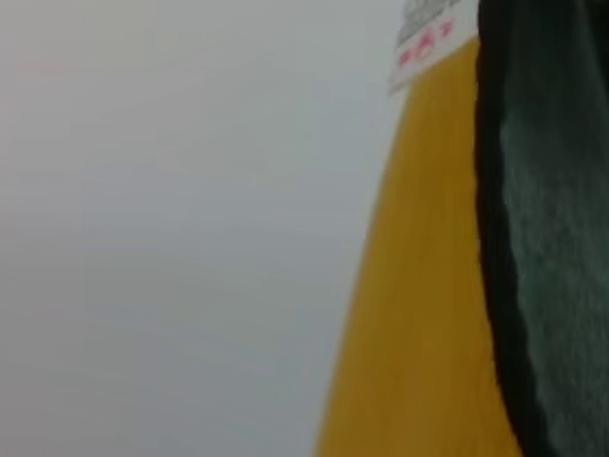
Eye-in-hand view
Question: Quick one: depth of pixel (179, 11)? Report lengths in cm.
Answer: 89.0

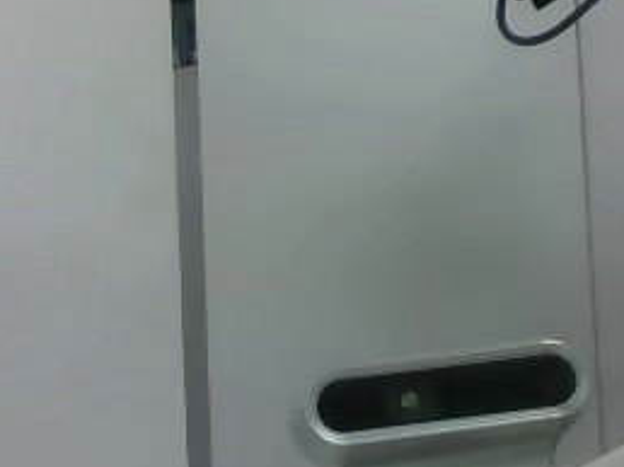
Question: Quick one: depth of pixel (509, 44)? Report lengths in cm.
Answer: 155.3

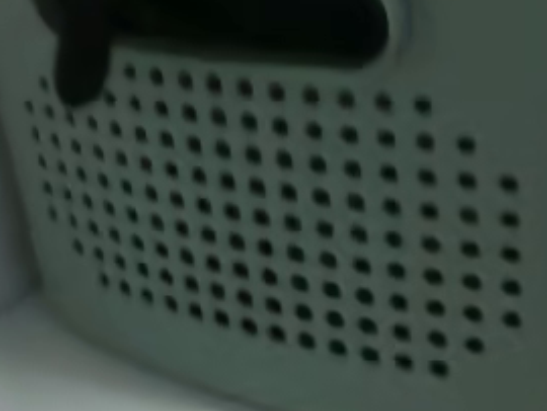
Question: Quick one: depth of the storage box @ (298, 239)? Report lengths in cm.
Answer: 37.3

